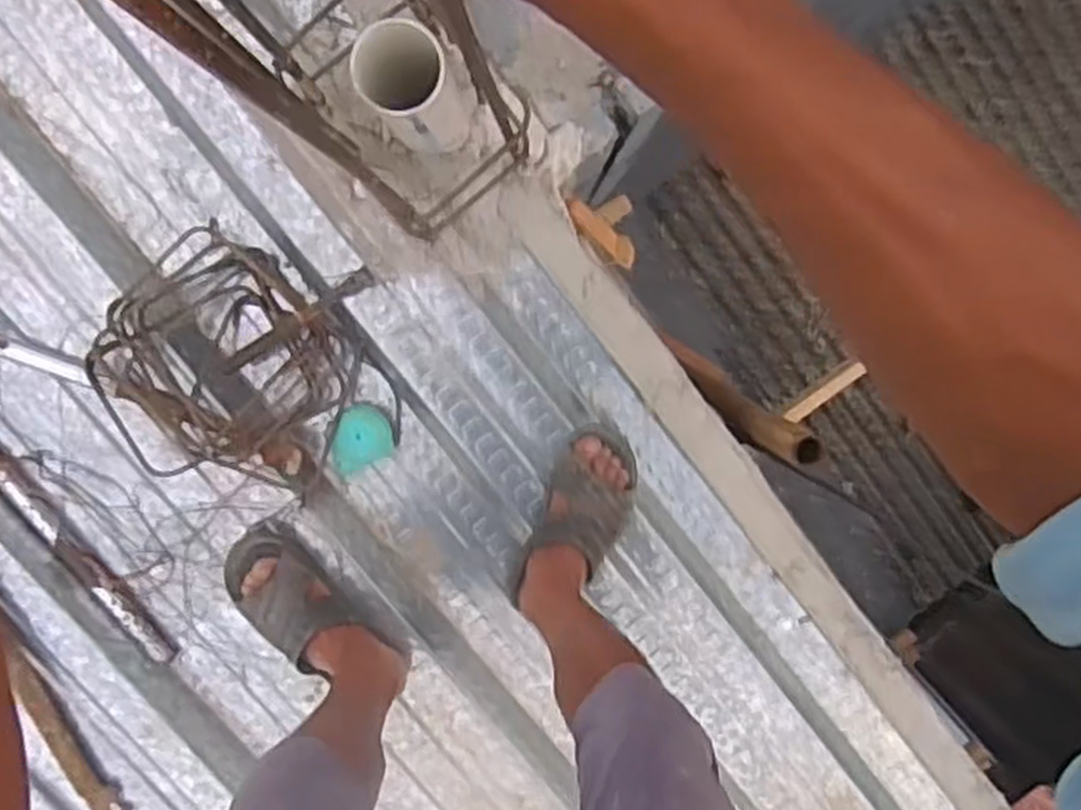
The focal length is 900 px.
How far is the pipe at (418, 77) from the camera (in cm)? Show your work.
Edge pixels: (378, 20), (439, 155)
Actual size ≈ 16.2 cm
Size in pixels = √((439 − 378)² + (155 − 20)²) = 148 px
Distance from the camera = focal length × actual size / size in pixels = 900 × 16.2 / 148 = 98.5 cm
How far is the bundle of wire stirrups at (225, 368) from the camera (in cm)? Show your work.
Edge pixels: (86, 372), (389, 374)
Actual size ≈ 38.3 cm
Size in pixels = √((389 − 86)² + (374 − 372)²) = 303 px
Distance from the camera = focal length × actual size / size in pixels = 900 × 38.3 / 303 = 113.8 cm
